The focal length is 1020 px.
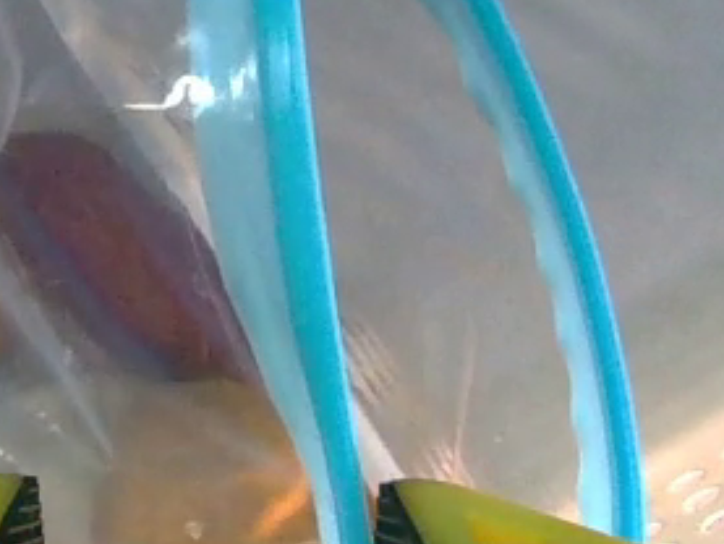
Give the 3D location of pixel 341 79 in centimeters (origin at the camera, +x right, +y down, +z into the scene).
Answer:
(-0.6, -5.6, 29.4)

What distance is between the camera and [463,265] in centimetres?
29.0

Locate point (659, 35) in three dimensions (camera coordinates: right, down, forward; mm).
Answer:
(79, -64, 283)

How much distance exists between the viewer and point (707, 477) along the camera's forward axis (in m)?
0.28

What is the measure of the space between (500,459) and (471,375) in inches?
0.91

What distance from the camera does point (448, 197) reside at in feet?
0.95

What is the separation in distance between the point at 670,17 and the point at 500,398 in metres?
0.11

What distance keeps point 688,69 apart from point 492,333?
8.7cm

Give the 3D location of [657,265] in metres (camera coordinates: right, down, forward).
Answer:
(0.076, -0.003, 0.285)

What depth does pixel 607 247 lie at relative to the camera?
28.6 centimetres

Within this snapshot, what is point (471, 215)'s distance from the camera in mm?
289

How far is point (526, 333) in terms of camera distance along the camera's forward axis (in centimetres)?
28.8

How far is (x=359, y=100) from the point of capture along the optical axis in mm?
293

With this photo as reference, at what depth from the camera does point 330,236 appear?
0.29 m

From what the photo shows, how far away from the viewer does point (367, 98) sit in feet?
0.96
